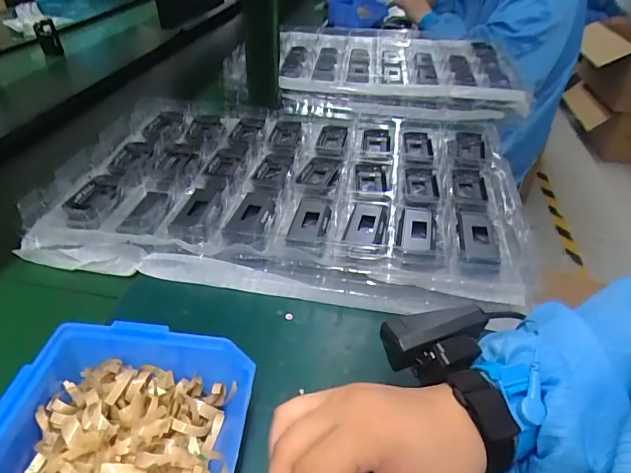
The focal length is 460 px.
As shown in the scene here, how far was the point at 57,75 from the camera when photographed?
1032 mm

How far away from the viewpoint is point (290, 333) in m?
0.401

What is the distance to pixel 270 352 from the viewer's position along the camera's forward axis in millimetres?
384

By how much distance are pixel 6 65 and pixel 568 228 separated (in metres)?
1.824

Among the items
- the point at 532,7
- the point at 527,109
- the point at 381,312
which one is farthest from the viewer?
the point at 532,7

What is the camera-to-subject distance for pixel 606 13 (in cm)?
202.7

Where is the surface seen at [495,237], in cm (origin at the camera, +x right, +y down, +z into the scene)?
(17.6, 0.1, 45.4)

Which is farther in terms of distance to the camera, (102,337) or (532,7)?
(532,7)

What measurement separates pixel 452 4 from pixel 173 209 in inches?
33.65

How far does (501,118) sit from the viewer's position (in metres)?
0.736

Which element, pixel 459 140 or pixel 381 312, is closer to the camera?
pixel 381 312

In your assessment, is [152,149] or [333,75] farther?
[333,75]

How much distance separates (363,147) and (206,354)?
14.44 inches

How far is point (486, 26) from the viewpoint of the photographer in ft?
3.003

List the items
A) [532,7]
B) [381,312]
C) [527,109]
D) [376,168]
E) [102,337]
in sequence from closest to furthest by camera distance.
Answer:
[102,337], [381,312], [376,168], [527,109], [532,7]

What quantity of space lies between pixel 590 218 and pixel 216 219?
1.632m

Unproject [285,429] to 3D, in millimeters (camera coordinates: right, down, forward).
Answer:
(-18, 115, 275)

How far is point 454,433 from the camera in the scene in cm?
25.8

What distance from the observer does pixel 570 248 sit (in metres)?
1.616

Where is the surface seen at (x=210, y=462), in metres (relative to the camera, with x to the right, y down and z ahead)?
(-0.063, 0.135, 0.277)

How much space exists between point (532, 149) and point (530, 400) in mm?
977

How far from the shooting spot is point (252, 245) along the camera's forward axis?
17.39 inches

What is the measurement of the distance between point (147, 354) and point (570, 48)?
1020 millimetres
